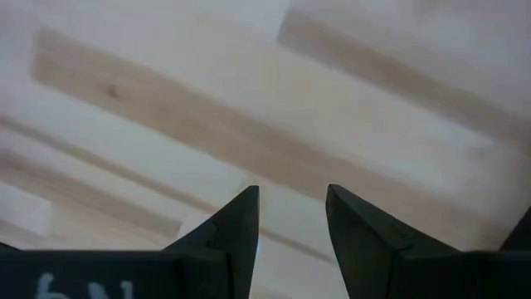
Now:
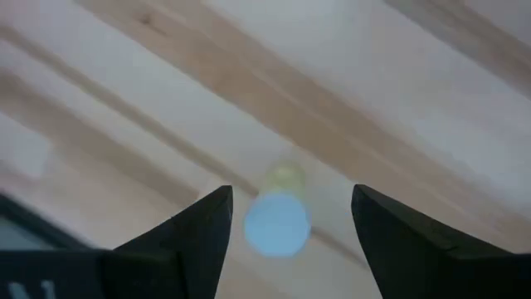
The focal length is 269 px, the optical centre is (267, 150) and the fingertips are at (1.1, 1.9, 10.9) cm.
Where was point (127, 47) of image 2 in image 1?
[103, 118]
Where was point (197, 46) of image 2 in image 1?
[159, 108]
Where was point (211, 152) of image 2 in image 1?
[187, 190]
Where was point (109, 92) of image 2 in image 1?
[95, 155]
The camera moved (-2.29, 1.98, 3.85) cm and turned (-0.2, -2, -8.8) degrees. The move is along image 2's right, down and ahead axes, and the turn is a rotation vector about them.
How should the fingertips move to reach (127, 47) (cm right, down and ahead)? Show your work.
Same point in image 1: (103, 118)
Lens distortion: small
Corrected for the turn = (103, 118) rotated by (0.2, 2, 8.8) degrees = (122, 94)
Shift in y = 94 - 47 = 47 px
Pixels from centre = 94 - 150 = -56 px
Depth = (focal length * move down - pixels from centre * move ahead) / shift = (269 * 1.98 - (-56) * 3.85) / 47 = (532.62 - (-215.6)) / 47 = 748.22 / 47 = 15.9 cm
Right of the camera ≈ -8.4 cm
Down from the camera ≈ -6.2 cm
From the fingertips = (right, down, depth) - fingertips = (-8.4, -6.2, 15.9) - (1.1, 1.9, 10.9) = (-9.5, -8.1, 5.0) cm
Between the fingers? no
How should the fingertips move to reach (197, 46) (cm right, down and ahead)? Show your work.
Same point in image 1: (159, 108)
Lens distortion: small
Corrected for the turn = (159, 108) rotated by (0.2, 2, 8.8) degrees = (177, 92)
Shift in y = 92 - 46 = 46 px
Pixels from centre = 92 - 150 = -58 px
Depth = (focal length * move down - pixels from centre * move ahead) / shift = (269 * 1.98 - (-58) * 3.85) / 46 = (532.62 - (-223.3)) / 46 = 755.92 / 46 = 16.4 cm
Right of the camera = (x - centre x) * depth / focal length = (197 - 267) * 16.4 / 269 = -4.3 cm
Down from the camera = (y - centre y) * depth / focal length = (46 - 150) * 16.4 / 269 = -6.3 cm
From the fingertips = (right, down, depth) - fingertips = (-4.3, -6.3, 16.4) - (1.1, 1.9, 10.9) = (-5.4, -8.2, 5.5) cm
Between the fingers? no
